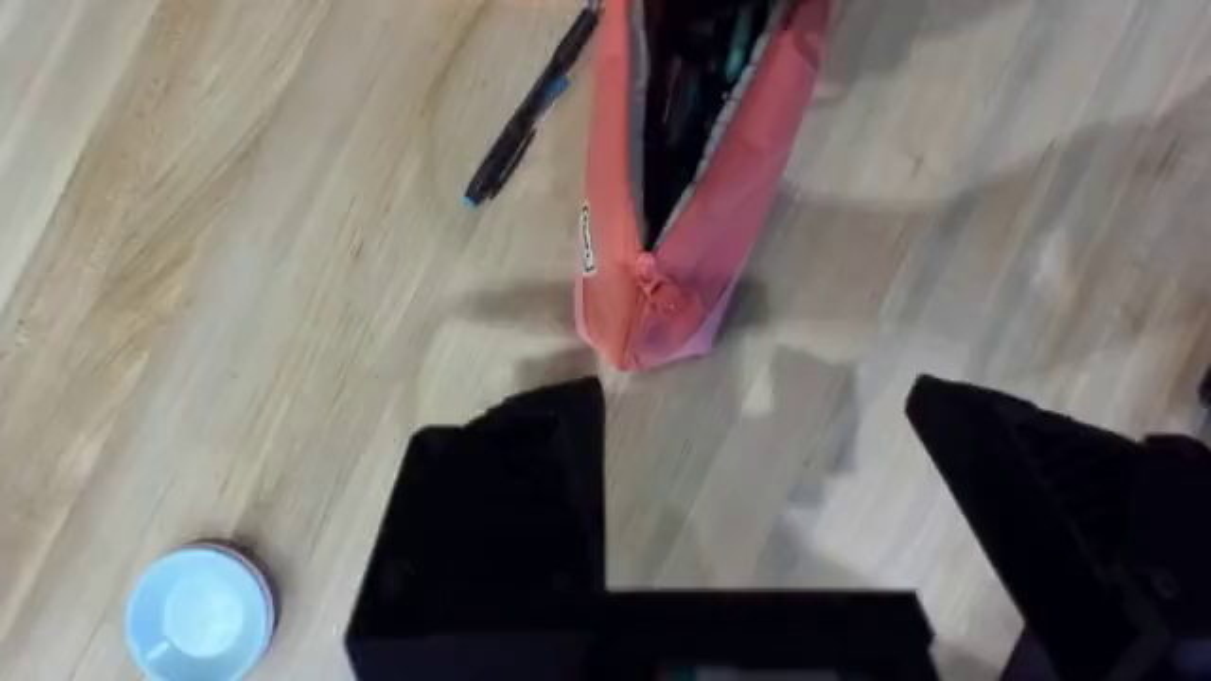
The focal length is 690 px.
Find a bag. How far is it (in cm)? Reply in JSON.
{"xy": [704, 63], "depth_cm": 35.7}
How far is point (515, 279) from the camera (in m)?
0.397
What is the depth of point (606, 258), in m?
0.328
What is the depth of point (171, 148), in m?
0.403
